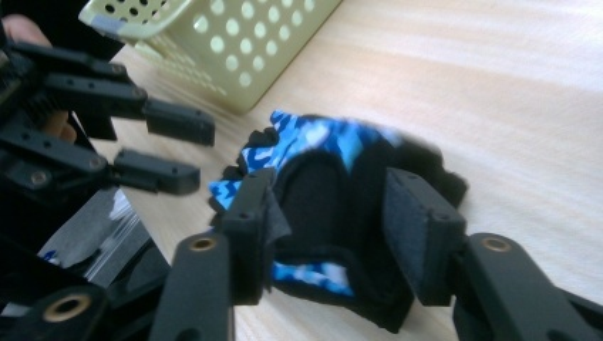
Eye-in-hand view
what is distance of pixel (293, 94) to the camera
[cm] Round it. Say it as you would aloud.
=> Twenty-two centimetres
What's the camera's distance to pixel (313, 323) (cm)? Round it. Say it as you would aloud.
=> Thirteen centimetres
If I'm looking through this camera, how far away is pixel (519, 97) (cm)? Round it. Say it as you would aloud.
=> Fourteen centimetres
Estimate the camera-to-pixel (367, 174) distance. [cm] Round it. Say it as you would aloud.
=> Eleven centimetres
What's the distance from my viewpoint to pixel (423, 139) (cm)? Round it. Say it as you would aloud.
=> Fifteen centimetres
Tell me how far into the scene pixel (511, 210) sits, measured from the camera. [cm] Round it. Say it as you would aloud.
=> Twelve centimetres
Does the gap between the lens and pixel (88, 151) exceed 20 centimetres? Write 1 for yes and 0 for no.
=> 0
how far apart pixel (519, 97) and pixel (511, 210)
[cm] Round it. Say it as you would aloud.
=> Six centimetres
